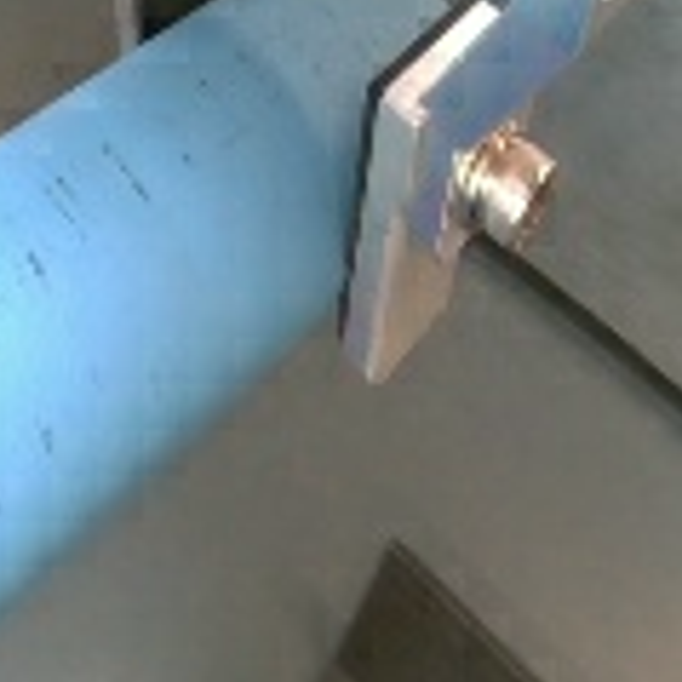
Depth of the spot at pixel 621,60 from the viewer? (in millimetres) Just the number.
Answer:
363
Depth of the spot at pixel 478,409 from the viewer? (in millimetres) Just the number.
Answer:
363
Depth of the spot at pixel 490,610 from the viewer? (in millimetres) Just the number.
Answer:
330
